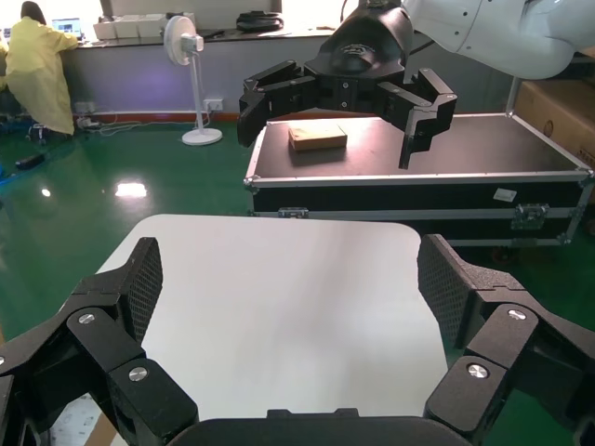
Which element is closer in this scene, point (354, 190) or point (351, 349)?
point (351, 349)

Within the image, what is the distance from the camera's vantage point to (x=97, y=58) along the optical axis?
3.547 metres

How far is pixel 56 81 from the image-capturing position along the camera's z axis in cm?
341.5

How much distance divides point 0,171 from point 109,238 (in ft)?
4.614

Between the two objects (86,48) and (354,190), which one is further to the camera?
(86,48)

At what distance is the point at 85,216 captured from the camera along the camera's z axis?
92.33 inches

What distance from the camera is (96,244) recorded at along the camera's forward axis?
2127 mm

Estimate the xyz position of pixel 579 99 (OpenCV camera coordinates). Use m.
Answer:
(1.623, -0.712, 2.476)

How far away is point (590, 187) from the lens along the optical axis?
159.2 cm

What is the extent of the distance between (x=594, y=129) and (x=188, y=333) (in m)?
2.230

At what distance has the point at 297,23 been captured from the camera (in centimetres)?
352.0

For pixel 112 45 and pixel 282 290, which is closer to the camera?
pixel 282 290

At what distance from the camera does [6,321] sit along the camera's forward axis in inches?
63.89

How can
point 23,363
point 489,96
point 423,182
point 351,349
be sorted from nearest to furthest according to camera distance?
point 23,363, point 351,349, point 423,182, point 489,96

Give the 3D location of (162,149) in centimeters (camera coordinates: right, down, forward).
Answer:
(-111.8, -61.0, 326.0)

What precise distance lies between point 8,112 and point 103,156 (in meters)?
1.569

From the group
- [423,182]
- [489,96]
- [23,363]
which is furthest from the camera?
[489,96]

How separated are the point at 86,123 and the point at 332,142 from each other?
9.356ft

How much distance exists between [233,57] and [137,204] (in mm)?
1655

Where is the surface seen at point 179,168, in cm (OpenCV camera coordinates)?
(-88.1, -40.6, 296.4)

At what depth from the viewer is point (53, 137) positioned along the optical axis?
11.226 ft

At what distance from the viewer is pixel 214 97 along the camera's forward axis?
3.601m

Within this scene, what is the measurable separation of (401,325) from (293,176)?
111.4 centimetres
